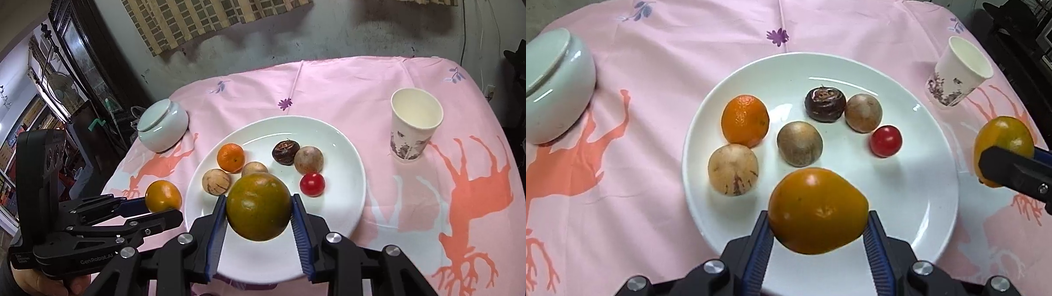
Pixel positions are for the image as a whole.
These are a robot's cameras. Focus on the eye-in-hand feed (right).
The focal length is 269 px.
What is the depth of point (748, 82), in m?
0.261
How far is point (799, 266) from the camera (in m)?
0.196
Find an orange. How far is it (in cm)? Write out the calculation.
Pixel: (817, 210)
Edges: (771, 228), (860, 192)
Span in the image = sqrt((860 - 771)^2 + (228 - 192)^2) = 96 px
True span ≈ 3.9 cm
Depth = focal length * true span / span in the image = 269 * 3.9 / 96 = 10.9 cm
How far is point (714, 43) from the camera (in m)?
0.301
